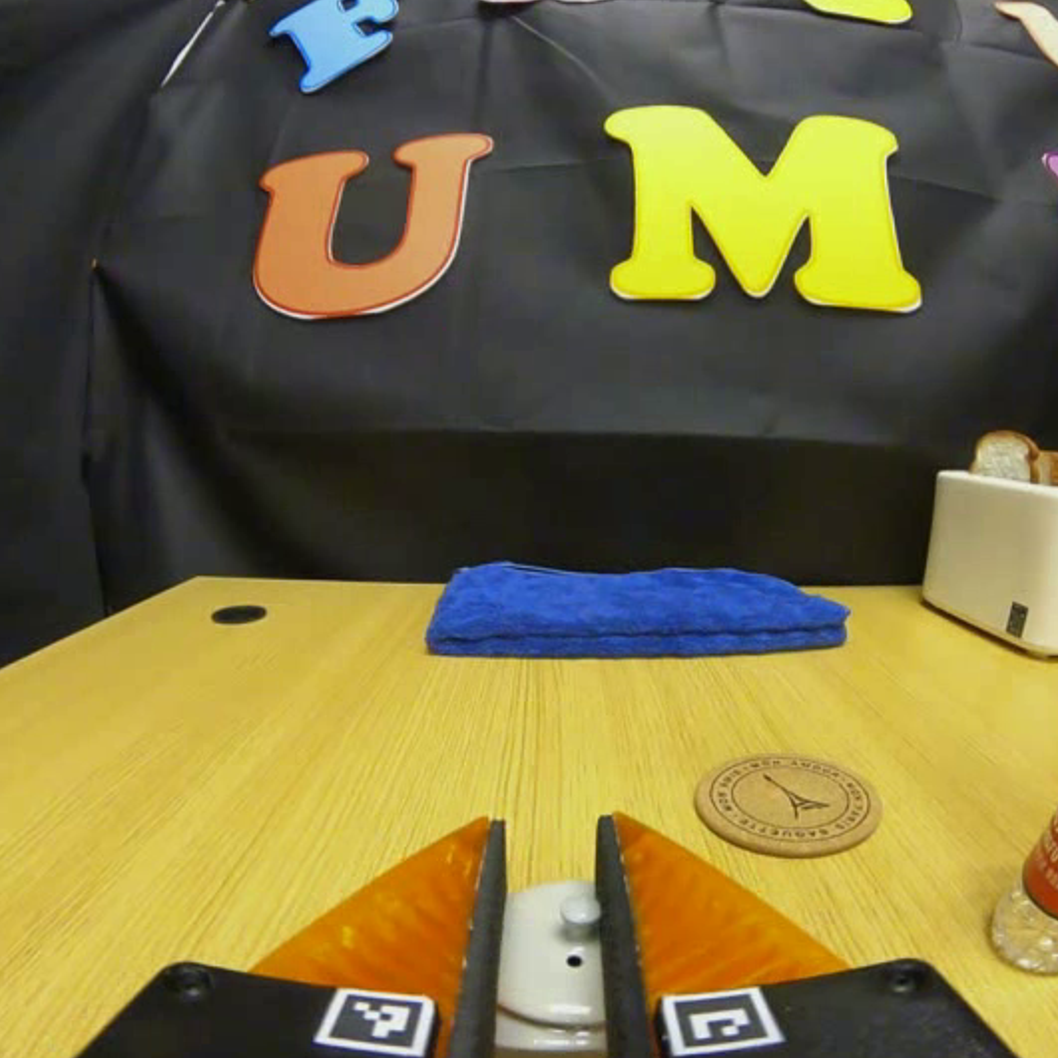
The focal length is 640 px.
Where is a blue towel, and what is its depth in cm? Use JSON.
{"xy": [517, 610], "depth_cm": 48.3}
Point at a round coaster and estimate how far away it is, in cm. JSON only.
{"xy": [782, 803], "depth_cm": 26.4}
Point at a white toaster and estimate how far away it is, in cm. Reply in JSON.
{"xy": [1031, 540], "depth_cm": 42.2}
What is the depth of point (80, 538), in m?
0.65
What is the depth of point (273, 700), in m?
0.37
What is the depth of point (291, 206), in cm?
62.4
